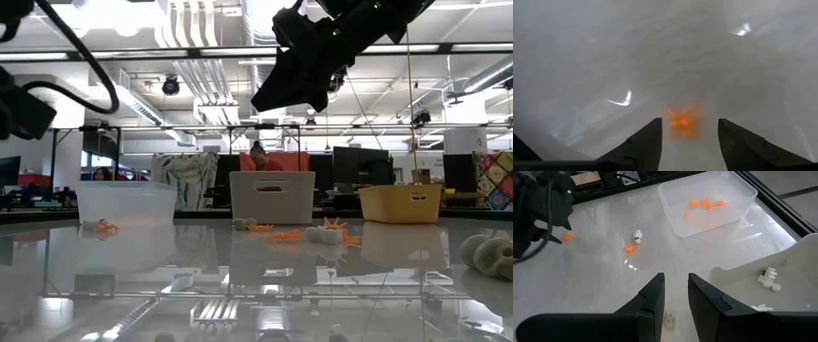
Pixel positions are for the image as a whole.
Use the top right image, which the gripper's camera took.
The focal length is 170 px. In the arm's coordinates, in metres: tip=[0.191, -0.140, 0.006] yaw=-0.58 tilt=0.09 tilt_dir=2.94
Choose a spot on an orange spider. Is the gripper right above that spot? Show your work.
Orange spider: at (681, 121)
Spot straight below the gripper: (690, 114)
Offset right in the picture ≈ -0.006 m
Offset up in the picture ≈ -0.007 m
Picture right, in the arm's axes = (cos(yaw), sin(yaw)) = (cos(-0.58), sin(-0.58)) = (0.836, -0.548)
Picture up, in the arm's axes = (-sin(yaw), cos(yaw)) = (0.548, 0.836)
Move = offset right × picture right + offset up × picture up = -0.006 × (0.836, -0.548) + (-0.007) × (0.548, 0.836) = (-0.009, -0.003) m
Target = tip + move = (0.191, -0.140) + (-0.009, -0.003) = (0.182, -0.143) m
Length of the move = √((-0.009)² + (-0.003)²) = 0.009 m
Lined up (within 0.02 m)? 0.009 < 0.02, so yes
